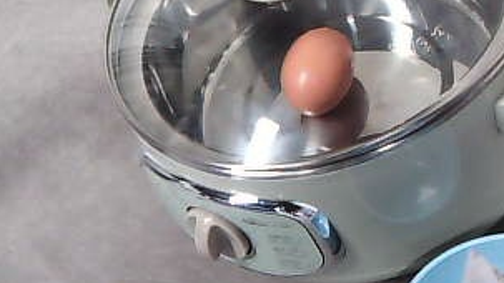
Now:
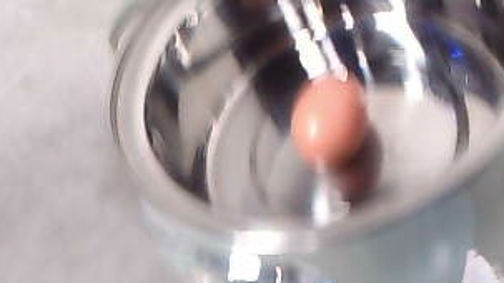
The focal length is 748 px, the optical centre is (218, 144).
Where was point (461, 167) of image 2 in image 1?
[444, 102]
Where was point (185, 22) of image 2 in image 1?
out of view
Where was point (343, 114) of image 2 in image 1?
[332, 65]
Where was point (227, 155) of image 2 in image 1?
[221, 104]
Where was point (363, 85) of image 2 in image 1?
[351, 41]
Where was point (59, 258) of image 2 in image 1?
[55, 214]
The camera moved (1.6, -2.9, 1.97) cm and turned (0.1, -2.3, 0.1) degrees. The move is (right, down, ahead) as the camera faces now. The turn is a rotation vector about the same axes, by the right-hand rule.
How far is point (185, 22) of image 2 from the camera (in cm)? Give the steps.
Match in image 1: out of view, so can't triangulate
Depth ≈ 44.0 cm
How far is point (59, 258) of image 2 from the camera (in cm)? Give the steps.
Match in image 1: (55, 214)
Lens distortion: small
Corrected for the turn = (55, 214) rotated by (-0.1, 2.3, -0.1) degrees = (86, 215)
Parallax in y = 215 - 258 = -43 px
Pixels from centre = 215 - 144 = 71 px
Depth = (focal length × move down - pixels from centre × move ahead) / parallax = (748 × (-2.9) - 71 × 1.97) / (-43) = (-2169.2 - 139.87) / (-43) = -2309.07 / (-43) = 53.7 cm
